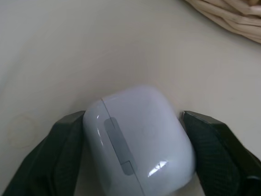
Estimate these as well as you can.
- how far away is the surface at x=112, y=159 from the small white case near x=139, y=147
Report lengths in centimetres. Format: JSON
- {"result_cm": 1.2}
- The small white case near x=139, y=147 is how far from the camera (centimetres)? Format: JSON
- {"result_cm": 7.6}
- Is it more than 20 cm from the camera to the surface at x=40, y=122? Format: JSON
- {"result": false}
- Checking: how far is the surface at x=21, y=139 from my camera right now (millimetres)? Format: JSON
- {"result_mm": 97}
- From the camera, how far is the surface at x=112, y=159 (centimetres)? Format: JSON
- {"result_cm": 7.5}
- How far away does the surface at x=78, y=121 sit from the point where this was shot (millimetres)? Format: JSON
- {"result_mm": 82}
